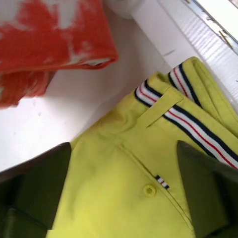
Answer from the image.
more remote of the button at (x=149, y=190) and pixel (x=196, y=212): the button at (x=149, y=190)
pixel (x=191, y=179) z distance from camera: 11.3 centimetres
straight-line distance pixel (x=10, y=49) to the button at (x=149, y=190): 19.6 centimetres
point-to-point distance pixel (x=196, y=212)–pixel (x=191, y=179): 1.8 centimetres
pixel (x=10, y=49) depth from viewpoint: 11.0 centimetres
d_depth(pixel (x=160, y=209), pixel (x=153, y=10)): 3.5 centimetres
